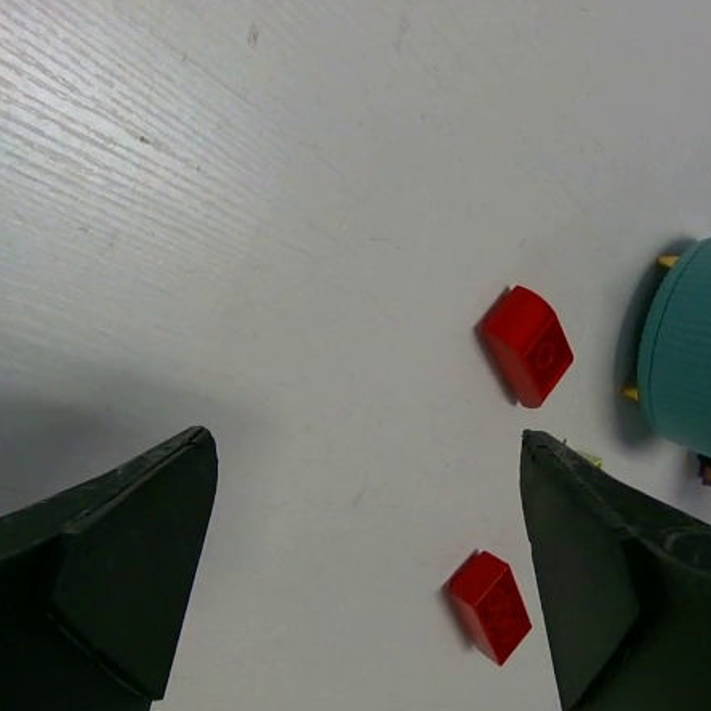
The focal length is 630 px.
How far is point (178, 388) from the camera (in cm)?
21.9
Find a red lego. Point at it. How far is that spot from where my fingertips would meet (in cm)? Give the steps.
Where the fingertips would meet: pixel (365, 443), depth ≈ 14.9 cm
Red lego: pixel (484, 594), depth ≈ 33.4 cm
Forward = object depth - fingertip depth = 33.4 - 14.9 = 18.5 cm
Right of the fingertips ≈ 5.7 cm
Down from the fingertips ≈ 10.2 cm
Straight-line distance = √(forward² + right² + down²) = √(18.5² + 5.7² + 10.2²) = 21.9 cm
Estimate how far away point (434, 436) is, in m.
0.31
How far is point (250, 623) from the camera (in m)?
0.27
